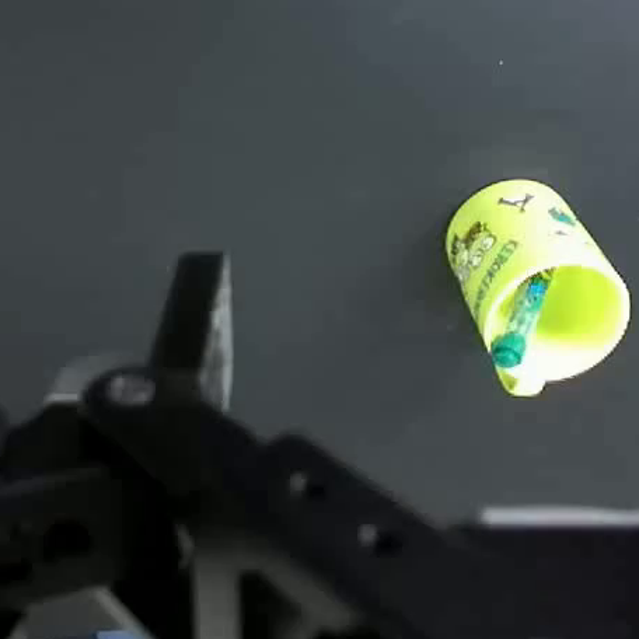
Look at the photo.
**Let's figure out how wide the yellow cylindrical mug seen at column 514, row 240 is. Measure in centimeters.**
Roughly 8.0cm.

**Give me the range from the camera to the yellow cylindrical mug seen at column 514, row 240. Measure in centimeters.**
Roughly 59.6cm.

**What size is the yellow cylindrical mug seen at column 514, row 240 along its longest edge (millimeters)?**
Roughly 125mm.

